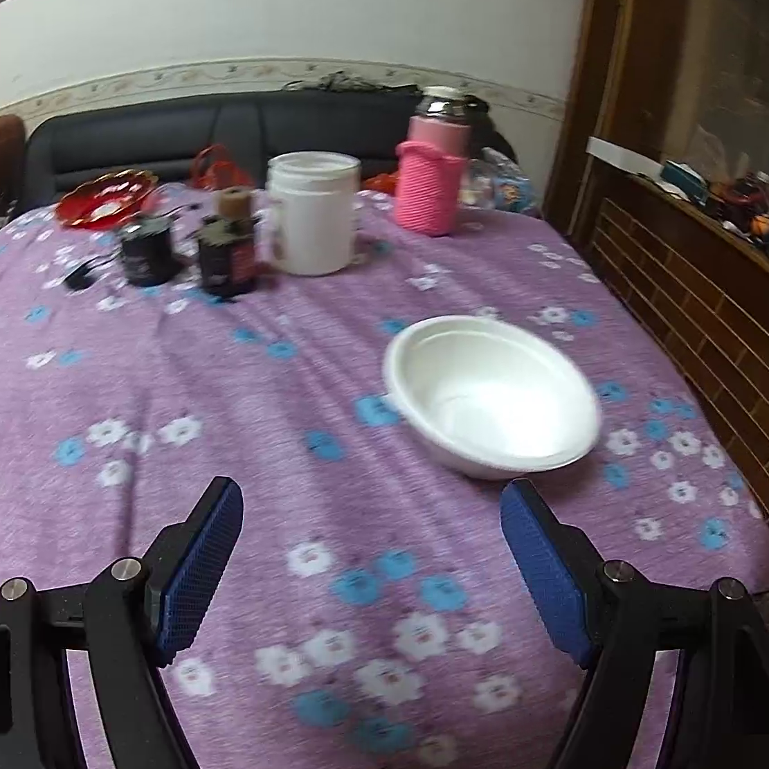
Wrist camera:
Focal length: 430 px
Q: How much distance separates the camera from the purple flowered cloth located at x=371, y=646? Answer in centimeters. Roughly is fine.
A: Roughly 16 centimeters from the viewpoint.
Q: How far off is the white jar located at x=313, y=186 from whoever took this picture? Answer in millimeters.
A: That's 344 millimeters.
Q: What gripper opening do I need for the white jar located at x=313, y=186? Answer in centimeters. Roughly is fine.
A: Close to 8 centimeters.
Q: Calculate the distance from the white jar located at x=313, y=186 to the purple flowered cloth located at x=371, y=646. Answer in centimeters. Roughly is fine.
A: Somewhere around 34 centimeters.
